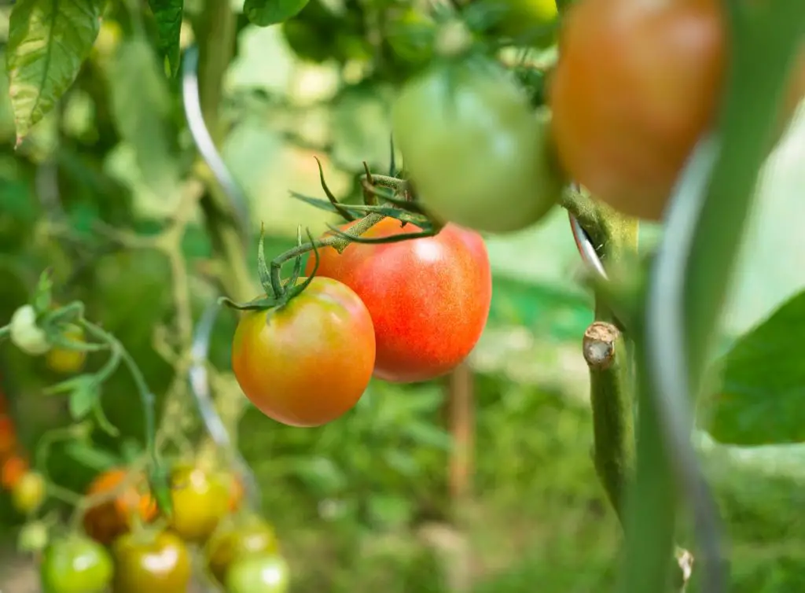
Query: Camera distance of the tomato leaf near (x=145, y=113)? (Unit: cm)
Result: approx. 72.5 centimeters
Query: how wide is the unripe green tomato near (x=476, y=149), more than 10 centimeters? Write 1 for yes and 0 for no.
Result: 0
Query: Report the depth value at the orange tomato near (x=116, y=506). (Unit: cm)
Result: approx. 64.4 centimeters
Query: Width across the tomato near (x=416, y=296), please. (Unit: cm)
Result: approx. 6.7 centimeters
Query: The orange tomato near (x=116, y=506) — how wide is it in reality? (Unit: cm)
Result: approx. 4.4 centimeters
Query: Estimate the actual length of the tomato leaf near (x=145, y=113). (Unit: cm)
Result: approx. 10.0 centimeters
